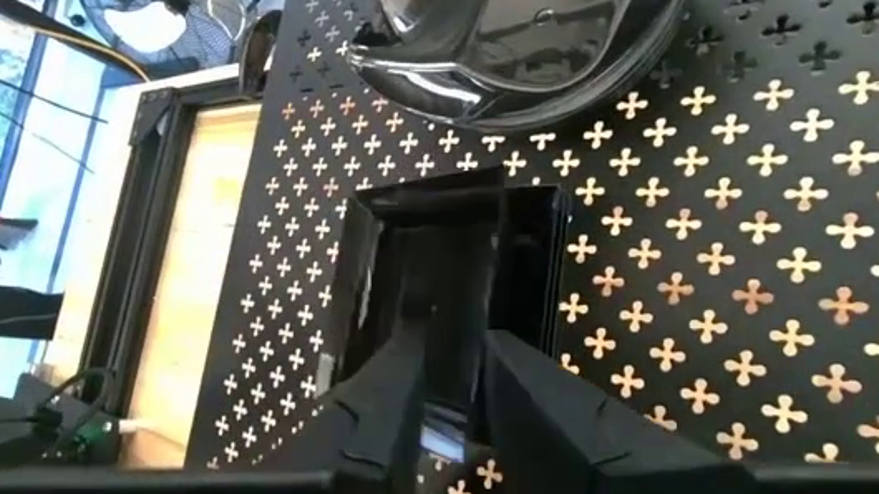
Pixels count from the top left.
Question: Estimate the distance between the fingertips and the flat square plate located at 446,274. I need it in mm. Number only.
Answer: 47

